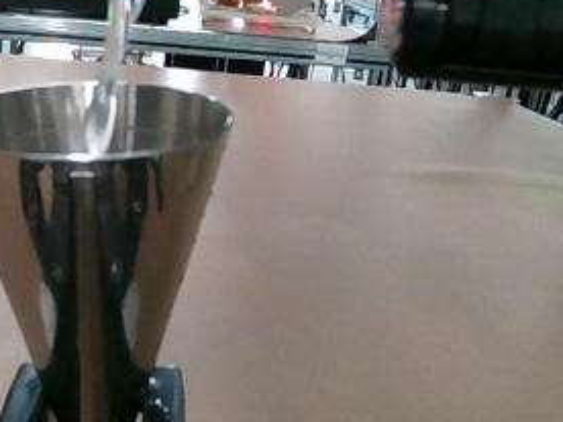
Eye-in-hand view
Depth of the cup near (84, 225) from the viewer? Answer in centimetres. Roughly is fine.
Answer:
12 centimetres.
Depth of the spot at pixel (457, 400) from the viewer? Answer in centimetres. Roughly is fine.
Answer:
46 centimetres.
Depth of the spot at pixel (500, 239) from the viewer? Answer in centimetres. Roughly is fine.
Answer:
73 centimetres.
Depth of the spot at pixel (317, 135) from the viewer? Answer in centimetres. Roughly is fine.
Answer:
101 centimetres.
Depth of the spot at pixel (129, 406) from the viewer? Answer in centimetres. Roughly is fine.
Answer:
14 centimetres.
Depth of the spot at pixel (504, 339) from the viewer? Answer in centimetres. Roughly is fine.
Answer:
55 centimetres.
